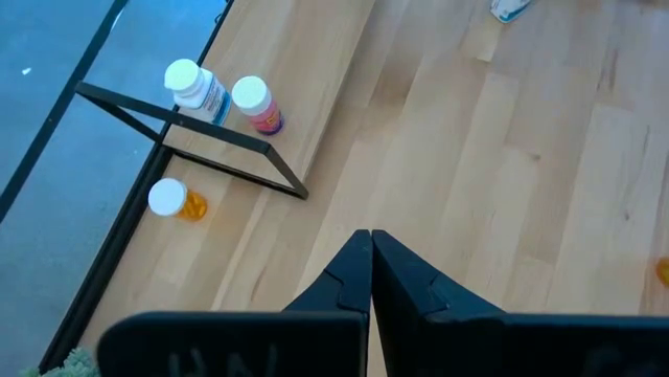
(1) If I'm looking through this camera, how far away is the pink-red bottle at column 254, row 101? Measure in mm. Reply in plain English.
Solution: The camera is separated from the pink-red bottle at column 254, row 101 by 353 millimetres.
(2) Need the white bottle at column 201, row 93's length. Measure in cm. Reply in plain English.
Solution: The longest measurement of the white bottle at column 201, row 93 is around 8.6 centimetres.
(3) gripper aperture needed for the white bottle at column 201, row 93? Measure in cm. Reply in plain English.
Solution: The white bottle at column 201, row 93 has a width of 5.1 centimetres.
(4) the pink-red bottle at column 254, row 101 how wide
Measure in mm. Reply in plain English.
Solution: To grasp the pink-red bottle at column 254, row 101, the gripper must open about 34 millimetres.
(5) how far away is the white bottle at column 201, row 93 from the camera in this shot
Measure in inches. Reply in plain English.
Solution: The white bottle at column 201, row 93 is at a depth of 14.8 inches.
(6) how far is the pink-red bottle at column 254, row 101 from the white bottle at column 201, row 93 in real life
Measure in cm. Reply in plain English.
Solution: The actual distance between the white bottle at column 201, row 93 and the pink-red bottle at column 254, row 101 is close to 7.1 centimetres.
